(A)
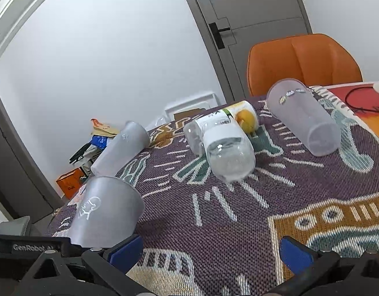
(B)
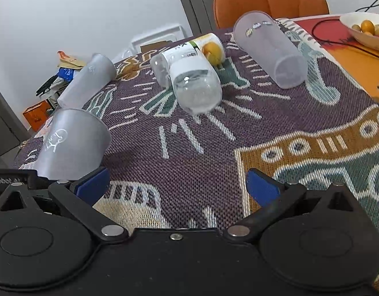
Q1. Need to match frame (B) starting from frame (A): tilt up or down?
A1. down

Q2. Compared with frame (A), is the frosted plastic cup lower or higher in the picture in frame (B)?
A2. higher

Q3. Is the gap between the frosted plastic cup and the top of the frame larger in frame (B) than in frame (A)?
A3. no

